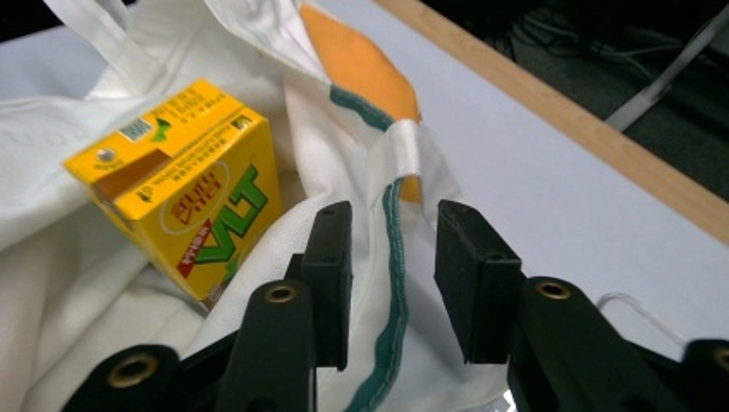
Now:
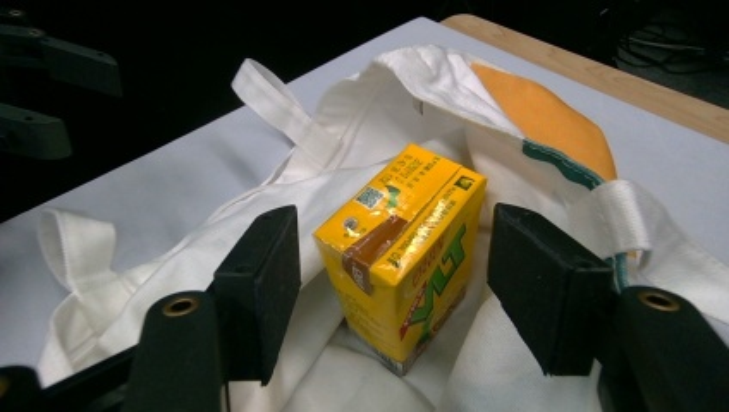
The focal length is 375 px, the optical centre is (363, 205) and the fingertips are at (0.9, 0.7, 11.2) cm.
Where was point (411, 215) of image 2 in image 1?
[175, 151]
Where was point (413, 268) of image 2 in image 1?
[165, 203]
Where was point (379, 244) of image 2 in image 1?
[134, 178]
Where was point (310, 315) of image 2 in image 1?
[110, 256]
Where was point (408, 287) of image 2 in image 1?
[167, 222]
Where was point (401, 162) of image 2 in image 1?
[182, 96]
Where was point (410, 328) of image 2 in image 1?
[198, 267]
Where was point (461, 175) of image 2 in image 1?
[241, 115]
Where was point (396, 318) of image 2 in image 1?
[164, 254]
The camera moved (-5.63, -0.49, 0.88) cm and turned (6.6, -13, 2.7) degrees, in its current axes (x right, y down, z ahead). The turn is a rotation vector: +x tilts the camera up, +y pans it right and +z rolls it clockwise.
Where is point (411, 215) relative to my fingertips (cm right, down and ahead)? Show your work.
Same point in image 1: (175, 151)
Lens distortion: small
Without the rotation = (175, 151) rotated by (-6.6, 13, -2.7) degrees = (272, 203)
Parallax in x = 272 − 411 = -139 px
Pixels from centre = 272 − 363 = -91 px
Depth = (focal length × move right − pixels from centre × move ahead) / parallax = (375 × (-5.63) − (-91) × 0.88) / (-139) = (-2111.25 − (-80.08)) / (-139) = -2031.17 / (-139) = 14.6 cm
Right of the camera = (x − centre x) × depth / focal length = (411 − 363) × 14.6 / 375 = 1.9 cm
Down from the camera = (y − centre y) × depth / focal length = (215 − 205) × 14.6 / 375 = 0.4 cm
Offset = (right, down, depth) − fingertips = (1.9, 0.4, 14.6) − (0.9, 0.7, 11.2) = (1.0, -0.3, 3.4) cm
Would closing now pinch that exact spot? no
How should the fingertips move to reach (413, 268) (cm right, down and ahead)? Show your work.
Same point in image 1: (165, 203)
Lens distortion: small
Without the rotation = (165, 203) rotated by (-6.6, 13, -2.7) degrees = (264, 252)
Parallax in x = 264 − 413 = -149 px
Pixels from centre = 264 − 363 = -99 px
Depth = (focal length × move right − pixels from centre × move ahead) / parallax = (375 × (-5.63) − (-99) × 0.88) / (-149) = (-2111.25 − (-87.12)) / (-149) = -2024.13 / (-149) = 13.6 cm
Right of the camera = (x − centre x) × depth / focal length = (413 − 363) × 13.6 / 375 = 1.8 cm
Down from the camera = (y − centre y) × depth / focal length = (268 − 205) × 13.6 / 375 = 2.3 cm
Offset = (right, down, depth) − fingertips = (1.8, 2.3, 13.6) − (0.9, 0.7, 11.2) = (0.9, 1.6, 2.4) cm
Would closing now pinch that exact spot? no
